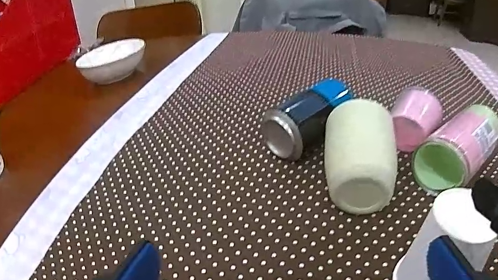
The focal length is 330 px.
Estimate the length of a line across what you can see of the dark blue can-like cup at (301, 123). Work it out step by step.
Real size ≈ 12.2 cm
Edge pixels: (266, 144), (352, 95)
Apparent size = √((352 − 266)² + (144 − 95)²) = 99 px
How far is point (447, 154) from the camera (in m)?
0.30
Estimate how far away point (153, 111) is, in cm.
49.2
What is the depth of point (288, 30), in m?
0.99
